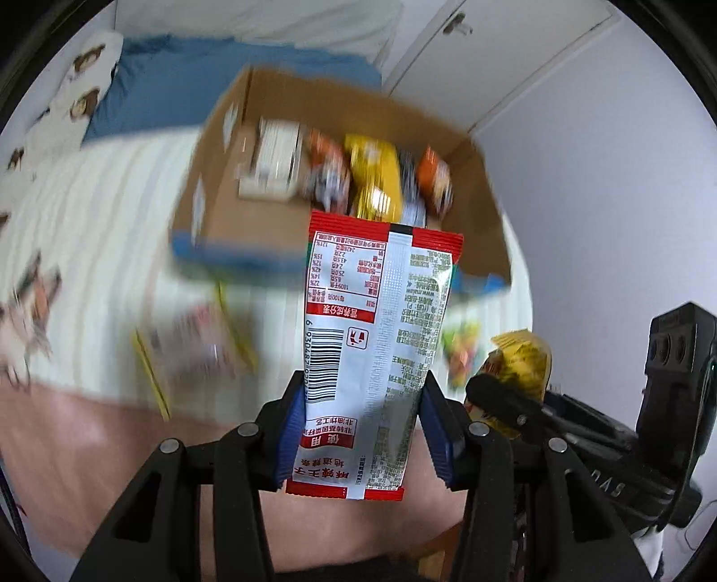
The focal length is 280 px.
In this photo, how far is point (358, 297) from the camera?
3.82 inches

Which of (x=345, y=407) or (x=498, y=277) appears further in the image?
(x=498, y=277)

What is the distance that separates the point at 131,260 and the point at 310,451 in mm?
240

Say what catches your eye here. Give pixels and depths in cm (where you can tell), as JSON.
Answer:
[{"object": "blurred packet", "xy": [197, 345]}, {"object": "blue blanket", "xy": [180, 85]}, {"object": "cardboard box", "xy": [251, 233], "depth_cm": 25.2}, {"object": "white striped bedspread", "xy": [90, 251]}, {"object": "closet door", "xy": [493, 53]}]

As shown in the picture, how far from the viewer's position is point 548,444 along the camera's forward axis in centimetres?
5.8

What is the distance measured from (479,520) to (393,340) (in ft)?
0.223

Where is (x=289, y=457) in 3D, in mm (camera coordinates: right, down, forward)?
(-22, 53, 73)

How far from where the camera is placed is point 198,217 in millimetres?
210

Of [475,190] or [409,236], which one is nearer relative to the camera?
[409,236]

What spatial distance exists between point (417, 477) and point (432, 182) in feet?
1.106

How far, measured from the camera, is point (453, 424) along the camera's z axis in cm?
7.5

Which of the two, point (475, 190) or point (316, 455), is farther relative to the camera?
point (475, 190)

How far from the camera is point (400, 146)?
1.139ft

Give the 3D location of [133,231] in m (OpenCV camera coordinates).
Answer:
(-0.222, -0.062, 0.199)

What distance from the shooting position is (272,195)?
0.270 metres

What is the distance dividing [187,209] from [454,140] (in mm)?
344

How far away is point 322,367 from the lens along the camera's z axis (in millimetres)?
98

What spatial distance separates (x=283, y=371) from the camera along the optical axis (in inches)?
8.79
